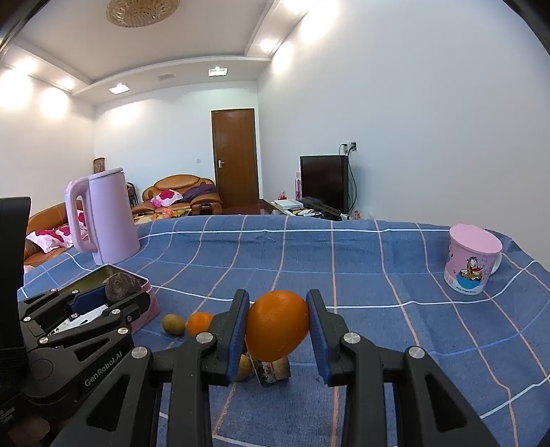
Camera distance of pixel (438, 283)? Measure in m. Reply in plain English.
Judging by eye, pixel (438, 283) is 0.27 metres from the camera.
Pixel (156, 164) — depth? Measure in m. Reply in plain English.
Pixel (156, 164) sits 3.74 metres from the camera.
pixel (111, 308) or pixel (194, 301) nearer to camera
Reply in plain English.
Comparing pixel (111, 308) with pixel (194, 301), the nearer to the camera is pixel (111, 308).
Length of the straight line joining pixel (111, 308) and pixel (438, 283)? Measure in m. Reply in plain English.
The direct distance between pixel (111, 308) and pixel (438, 283) works out to 0.41 metres.
